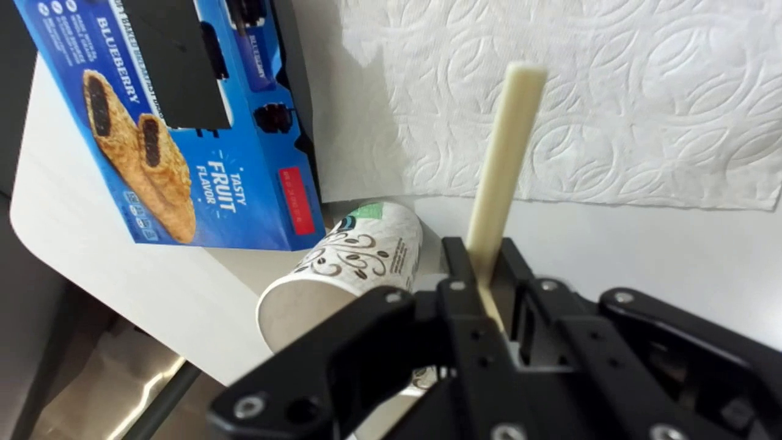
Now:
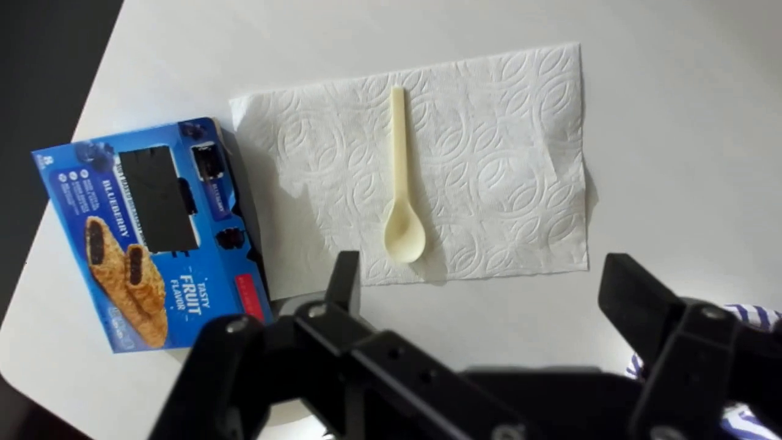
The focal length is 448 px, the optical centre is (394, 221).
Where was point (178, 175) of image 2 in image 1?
[200, 17]
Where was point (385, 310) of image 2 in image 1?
[464, 230]
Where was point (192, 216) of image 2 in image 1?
[221, 82]
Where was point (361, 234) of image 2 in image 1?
[451, 128]
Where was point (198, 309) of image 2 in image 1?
[231, 205]
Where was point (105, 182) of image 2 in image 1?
[100, 20]
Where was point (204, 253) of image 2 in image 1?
[239, 135]
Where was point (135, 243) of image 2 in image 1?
[149, 113]
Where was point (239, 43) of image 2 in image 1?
out of view
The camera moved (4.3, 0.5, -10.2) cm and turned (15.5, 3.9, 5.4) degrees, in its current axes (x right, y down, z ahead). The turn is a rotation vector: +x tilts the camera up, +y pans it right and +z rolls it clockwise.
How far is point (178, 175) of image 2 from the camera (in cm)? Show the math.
Match in image 1: (200, 17)
Lens distortion: small
With the camera's turn undone = (200, 17) rotated by (-15.5, -3.9, -5.4) degrees = (167, 165)
Shift in x = 167 - 178 = -11 px
Pixels from centre = 167 - 394 = -227 px
Depth = (focal length * move right - pixels from centre * move ahead) / shift = (448 * 4.3 - (-227) * (-10.2)) / (-11) = (1926.4 - 2315.4) / (-11) = -389 / (-11) = 35.4 cm
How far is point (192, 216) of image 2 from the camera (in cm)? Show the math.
Match in image 1: (221, 82)
Lens distortion: small
With the camera's turn undone = (221, 82) rotated by (-15.5, -3.9, -5.4) degrees = (186, 223)
Shift in y = 223 - 216 = 7 px, too small to triangulate
Estimated depth ≈ 36.8 cm
